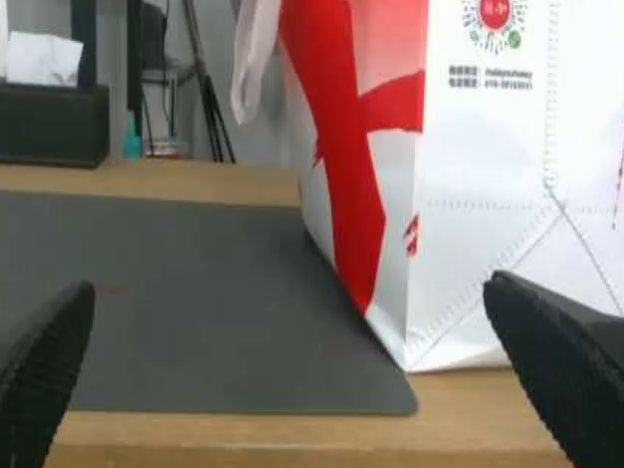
1. Looking at this photo, what's the depth of the spot at (17, 364), in centimeters? Reply in plain English.
7 cm or so.
2. Compare the depth of the spot at (560, 383) and the spot at (421, 87); which is closer to the camera? Reply in plain English.
The spot at (560, 383) is closer to the camera.
3. Estimate the distance from the camera to the spot at (386, 83). In centimeters, please. Reply in plain English.
Maybe 33 cm.
